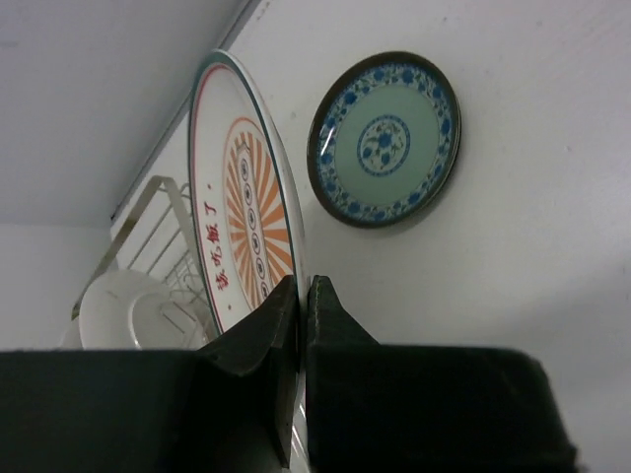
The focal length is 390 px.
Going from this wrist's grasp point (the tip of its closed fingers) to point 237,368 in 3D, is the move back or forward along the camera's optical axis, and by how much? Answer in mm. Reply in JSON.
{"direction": "back", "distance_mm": 86}

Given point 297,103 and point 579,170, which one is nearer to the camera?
point 579,170

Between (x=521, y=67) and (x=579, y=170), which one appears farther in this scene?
(x=521, y=67)

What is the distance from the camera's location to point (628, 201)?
0.23 meters

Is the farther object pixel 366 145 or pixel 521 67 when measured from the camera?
pixel 366 145

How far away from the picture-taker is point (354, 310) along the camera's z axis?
35.8 cm

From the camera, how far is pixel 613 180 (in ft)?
0.77

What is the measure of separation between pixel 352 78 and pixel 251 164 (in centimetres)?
20.6

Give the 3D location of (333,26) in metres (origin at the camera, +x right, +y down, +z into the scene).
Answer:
(0.020, -0.210, 0.390)

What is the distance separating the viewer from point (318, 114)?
1.217 ft

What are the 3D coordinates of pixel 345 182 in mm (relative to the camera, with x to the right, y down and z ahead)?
(29, -48, 359)

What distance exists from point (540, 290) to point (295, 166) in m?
0.26

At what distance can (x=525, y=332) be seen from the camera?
263 millimetres

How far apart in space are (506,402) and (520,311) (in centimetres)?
27.1

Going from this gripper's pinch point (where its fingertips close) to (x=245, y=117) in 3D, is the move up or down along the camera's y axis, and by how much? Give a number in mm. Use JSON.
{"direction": "up", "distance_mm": 71}

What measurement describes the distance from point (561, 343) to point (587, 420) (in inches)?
1.90

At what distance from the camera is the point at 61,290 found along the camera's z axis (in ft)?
2.32

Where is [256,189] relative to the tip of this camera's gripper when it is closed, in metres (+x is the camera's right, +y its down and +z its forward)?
(-0.022, -0.038, 0.039)

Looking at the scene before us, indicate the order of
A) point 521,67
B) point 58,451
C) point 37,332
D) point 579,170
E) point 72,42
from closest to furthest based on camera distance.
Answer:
point 58,451, point 579,170, point 521,67, point 72,42, point 37,332

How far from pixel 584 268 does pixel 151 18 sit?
1.817 ft

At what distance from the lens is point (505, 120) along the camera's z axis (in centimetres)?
27.8

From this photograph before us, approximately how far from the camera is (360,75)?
13.60 inches

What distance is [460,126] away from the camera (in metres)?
0.29

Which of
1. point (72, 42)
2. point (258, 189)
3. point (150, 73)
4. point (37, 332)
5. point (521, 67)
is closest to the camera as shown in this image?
point (258, 189)

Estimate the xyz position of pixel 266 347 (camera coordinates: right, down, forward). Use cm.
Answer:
(-1.0, 2.4, 8.0)

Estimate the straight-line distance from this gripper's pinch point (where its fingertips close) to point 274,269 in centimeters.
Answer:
3.8

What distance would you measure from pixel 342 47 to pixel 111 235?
650mm
